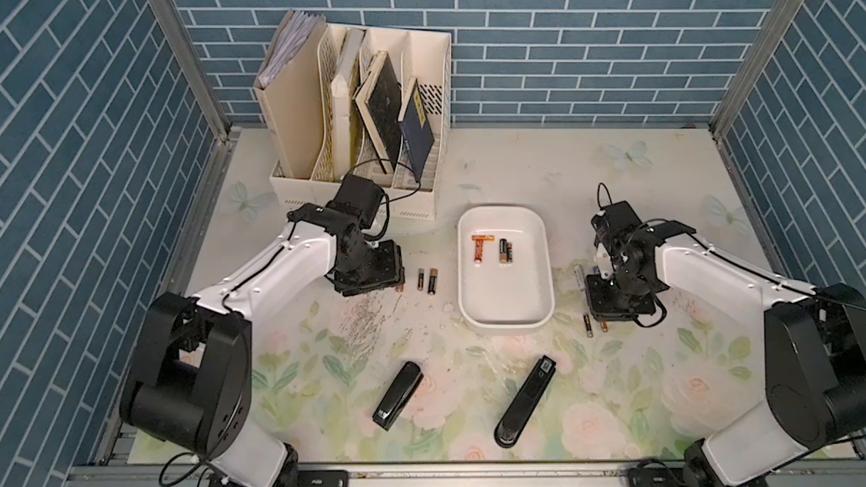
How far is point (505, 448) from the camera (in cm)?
79.9
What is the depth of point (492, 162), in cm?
117.4
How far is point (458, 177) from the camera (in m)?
1.14
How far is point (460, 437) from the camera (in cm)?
81.2
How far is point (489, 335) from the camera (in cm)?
91.3
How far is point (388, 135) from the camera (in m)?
1.07
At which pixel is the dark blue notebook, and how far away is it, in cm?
(414, 132), 103.5 cm
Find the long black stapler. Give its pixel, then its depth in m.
(515, 414), 0.788 m
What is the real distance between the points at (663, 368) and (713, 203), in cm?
40.2
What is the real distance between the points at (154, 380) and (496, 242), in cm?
67.7
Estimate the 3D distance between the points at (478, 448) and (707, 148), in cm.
83.9
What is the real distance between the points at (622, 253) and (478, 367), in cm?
33.8
